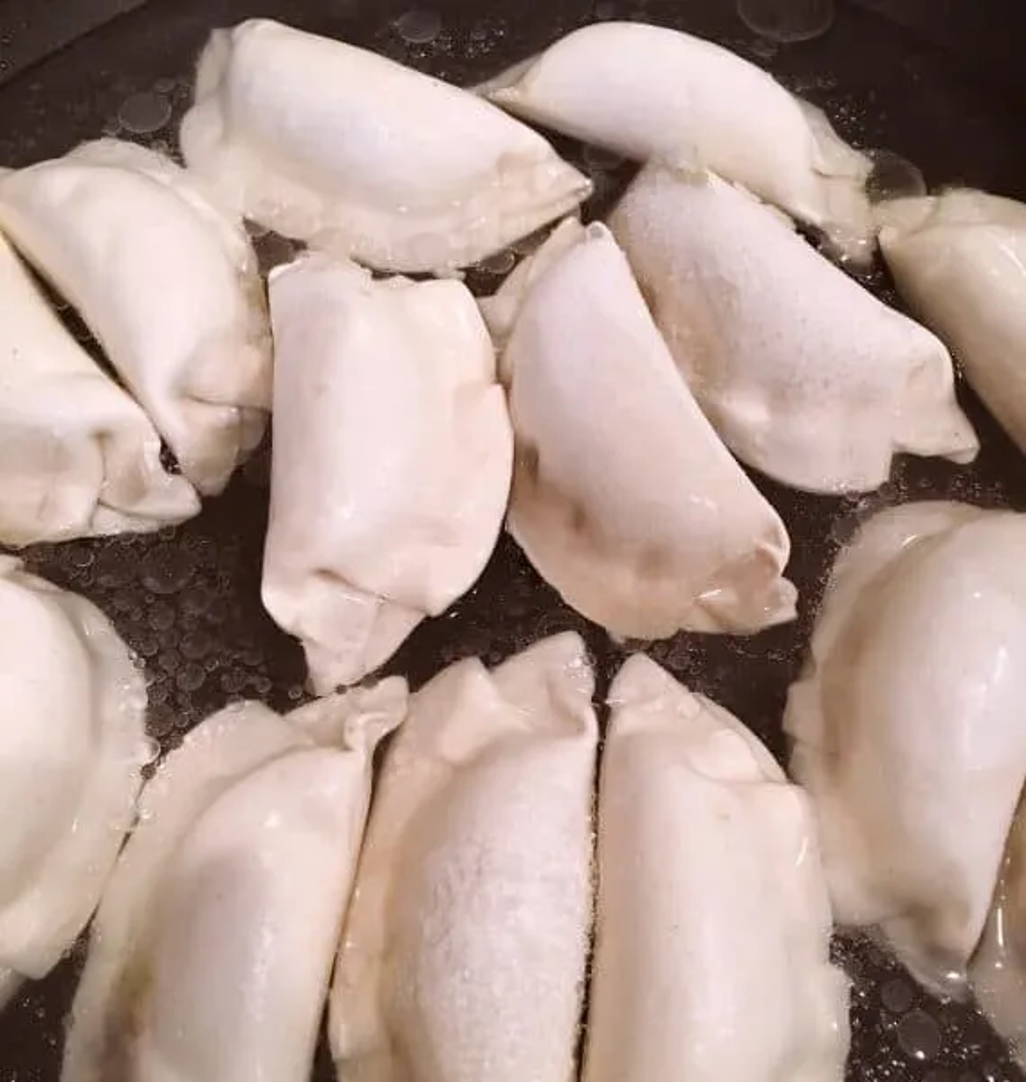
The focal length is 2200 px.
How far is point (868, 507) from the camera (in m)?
0.421
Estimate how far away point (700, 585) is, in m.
0.401
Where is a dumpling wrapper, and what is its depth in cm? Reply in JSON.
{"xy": [379, 460], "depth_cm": 39.2}
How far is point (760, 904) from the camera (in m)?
0.367
